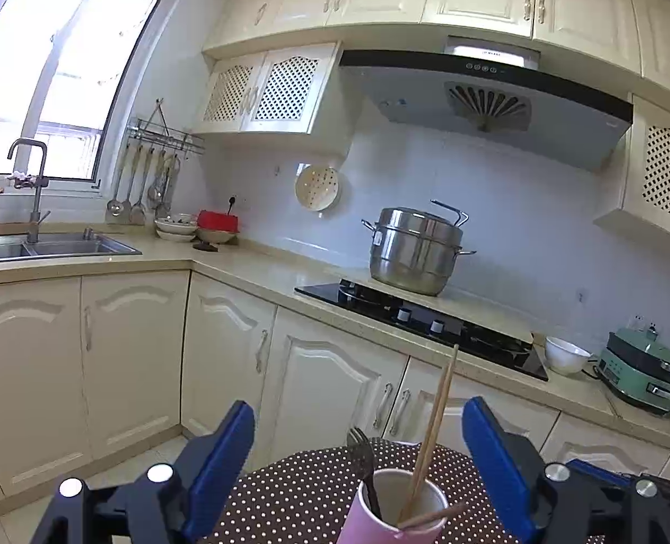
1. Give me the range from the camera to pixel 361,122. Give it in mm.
1246 millimeters.
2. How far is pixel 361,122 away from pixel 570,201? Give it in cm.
82.3 centimeters.
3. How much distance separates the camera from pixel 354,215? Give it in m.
1.261 meters.
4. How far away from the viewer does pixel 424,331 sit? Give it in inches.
30.2 inches.
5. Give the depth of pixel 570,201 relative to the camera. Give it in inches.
36.9 inches.
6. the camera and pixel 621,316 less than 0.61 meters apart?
No.
